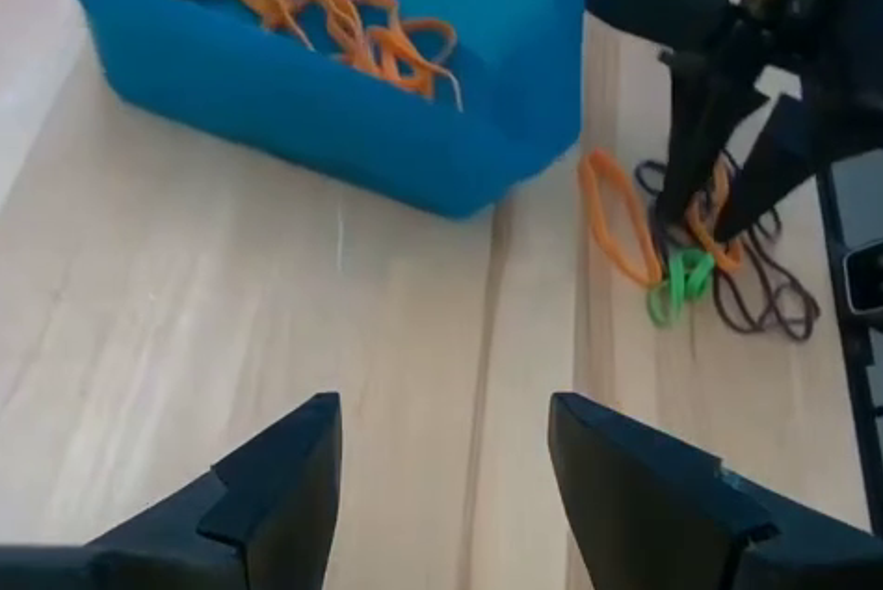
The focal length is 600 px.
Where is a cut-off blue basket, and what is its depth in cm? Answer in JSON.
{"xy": [227, 77], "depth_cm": 20.9}
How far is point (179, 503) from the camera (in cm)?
6.6
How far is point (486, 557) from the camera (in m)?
0.227
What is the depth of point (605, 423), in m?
0.091
